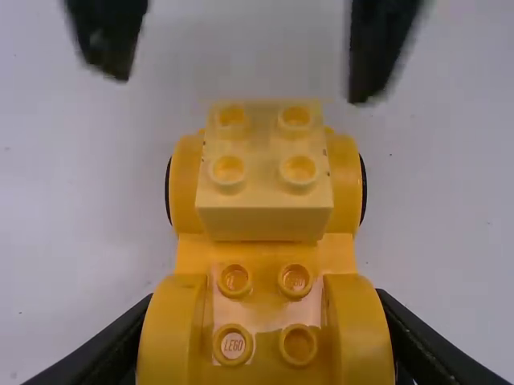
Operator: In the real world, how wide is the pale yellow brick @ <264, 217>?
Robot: To grasp the pale yellow brick @ <264, 217>, the gripper must open about 31mm.
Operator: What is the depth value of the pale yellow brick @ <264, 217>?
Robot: The distance between the lens and the pale yellow brick @ <264, 217> is 75mm.
